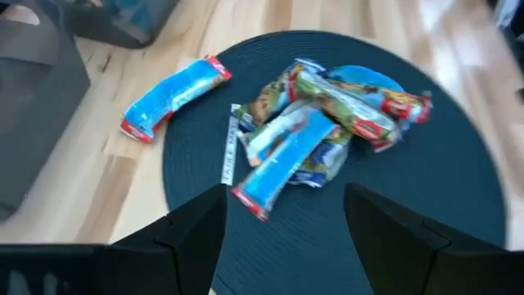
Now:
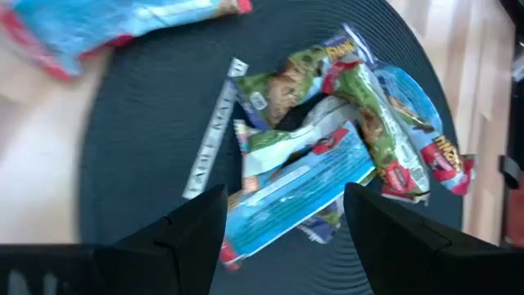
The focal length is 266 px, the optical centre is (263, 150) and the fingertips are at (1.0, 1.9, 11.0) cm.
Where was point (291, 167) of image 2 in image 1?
[278, 144]
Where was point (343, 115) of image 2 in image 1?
[311, 107]
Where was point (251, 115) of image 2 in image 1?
[246, 126]
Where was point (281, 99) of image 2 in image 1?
[260, 111]
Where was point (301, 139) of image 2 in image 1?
[276, 126]
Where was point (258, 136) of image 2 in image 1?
[251, 134]
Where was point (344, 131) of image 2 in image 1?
[308, 113]
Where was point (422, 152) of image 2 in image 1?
[381, 106]
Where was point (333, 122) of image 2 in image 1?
[302, 112]
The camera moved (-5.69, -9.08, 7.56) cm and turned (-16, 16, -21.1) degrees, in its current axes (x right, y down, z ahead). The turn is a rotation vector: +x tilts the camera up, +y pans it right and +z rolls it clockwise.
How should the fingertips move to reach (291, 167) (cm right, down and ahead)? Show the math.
In image 1: (278, 144)
Lens distortion: small
Corrected for the turn = (278, 144) rotated by (16, -16, 21.1) degrees = (219, 60)
Shift in y = 60 - 167 = -107 px
Pixels from centre = 60 - 150 = -90 px
Depth = (focal length * move down - pixels from centre * move ahead) / shift = (266 * (-9.08) - (-90) * 7.56) / (-107) = (-2415.28 - (-680.4)) / (-107) = -1734.88 / (-107) = 16.2 cm
Right of the camera = (x - centre x) * depth / focal length = (291 - 263) * 16.2 / 266 = 1.7 cm
Down from the camera = (y - centre y) * depth / focal length = (167 - 150) * 16.2 / 266 = 1.0 cm
Offset = (right, down, depth) - fingertips = (1.7, 1.0, 16.2) - (1.0, 1.9, 11.0) = (0.7, -0.9, 5.2) cm
Between the fingers? no
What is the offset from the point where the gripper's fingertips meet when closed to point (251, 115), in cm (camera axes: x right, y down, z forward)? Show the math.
In image 1: (246, 126)
Lens distortion: small
Corrected for the turn = (246, 126) rotated by (16, -16, 21.1) degrees = (191, 25)
Shift in y = 25 - 115 = -90 px
Pixels from centre = 25 - 150 = -125 px
Depth = (focal length * move down - pixels from centre * move ahead) / shift = (266 * (-9.08) - (-125) * 7.56) / (-90) = (-2415.28 - (-945)) / (-90) = -1470.28 / (-90) = 16.3 cm
Right of the camera = (x - centre x) * depth / focal length = (251 - 263) * 16.3 / 266 = -0.7 cm
Down from the camera = (y - centre y) * depth / focal length = (115 - 150) * 16.3 / 266 = -2.1 cm
Offset = (right, down, depth) - fingertips = (-0.7, -2.1, 16.3) - (1.0, 1.9, 11.0) = (-1.7, -4.0, 5.3) cm
Between the fingers? no
